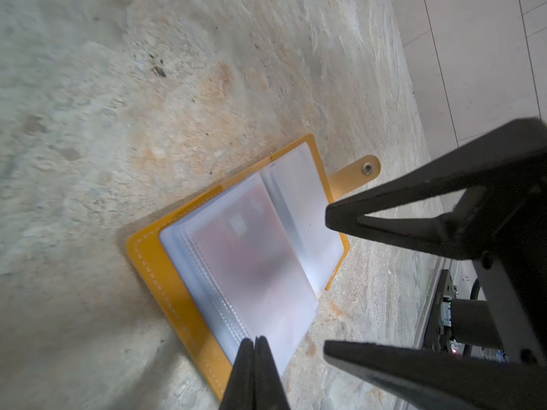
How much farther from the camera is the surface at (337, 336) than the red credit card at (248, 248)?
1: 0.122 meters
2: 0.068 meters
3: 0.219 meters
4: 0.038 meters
2
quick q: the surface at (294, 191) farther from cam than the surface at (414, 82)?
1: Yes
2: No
2
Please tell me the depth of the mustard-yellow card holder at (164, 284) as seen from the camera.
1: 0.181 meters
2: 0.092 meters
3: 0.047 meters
2
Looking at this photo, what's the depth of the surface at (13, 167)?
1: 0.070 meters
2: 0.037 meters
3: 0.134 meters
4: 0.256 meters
1
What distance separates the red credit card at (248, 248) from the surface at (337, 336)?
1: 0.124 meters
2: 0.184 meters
1
